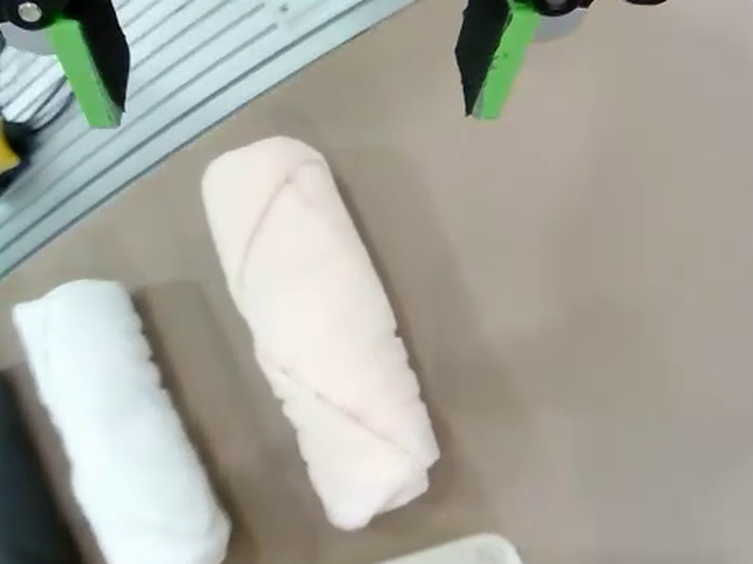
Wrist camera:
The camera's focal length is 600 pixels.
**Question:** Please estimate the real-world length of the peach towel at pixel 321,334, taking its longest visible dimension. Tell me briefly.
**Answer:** My estimate is 0.210 m.

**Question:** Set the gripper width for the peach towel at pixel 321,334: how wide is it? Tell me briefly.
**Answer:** 0.080 m

